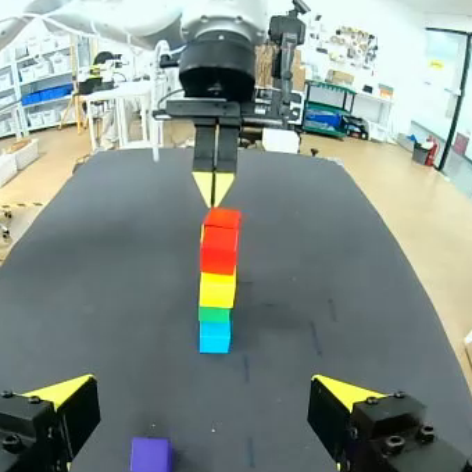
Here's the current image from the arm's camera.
> What width must the gripper clear to close on the red cube at (220, 249)?
Somewhere near 1.2 inches.
> depth of the small purple cube at (152, 453)
Looks like 7.8 inches.
